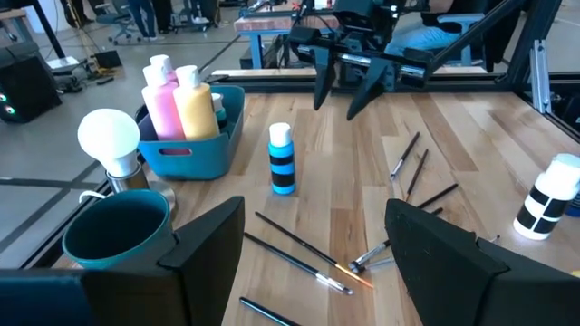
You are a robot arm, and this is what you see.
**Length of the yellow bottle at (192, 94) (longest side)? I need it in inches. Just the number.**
4.0

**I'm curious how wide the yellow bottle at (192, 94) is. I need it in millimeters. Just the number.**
45

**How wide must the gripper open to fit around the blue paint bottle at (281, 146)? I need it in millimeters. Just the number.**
30

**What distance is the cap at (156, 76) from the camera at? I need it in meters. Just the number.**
0.392

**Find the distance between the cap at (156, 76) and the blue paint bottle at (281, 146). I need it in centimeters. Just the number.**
19.5

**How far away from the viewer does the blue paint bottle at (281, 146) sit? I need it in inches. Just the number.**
14.7

